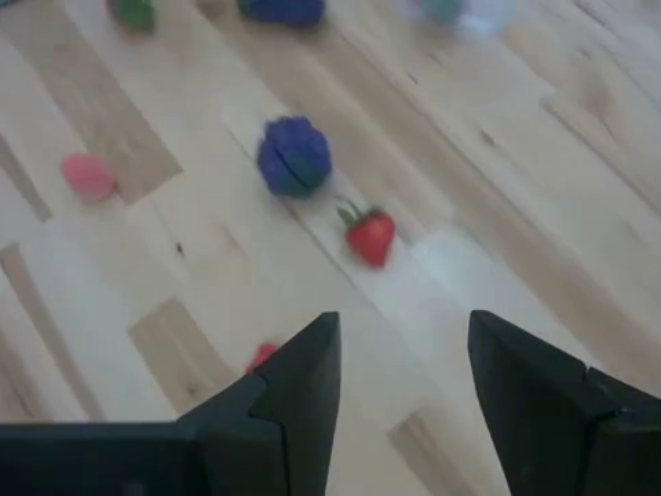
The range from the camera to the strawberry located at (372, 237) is 279 millimetres.
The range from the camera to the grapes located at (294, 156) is 280 millimetres.
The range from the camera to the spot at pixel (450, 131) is 335 millimetres.
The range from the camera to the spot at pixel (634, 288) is 292 millimetres.
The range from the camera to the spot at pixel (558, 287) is 295 millimetres.
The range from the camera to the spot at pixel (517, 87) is 343 millimetres.
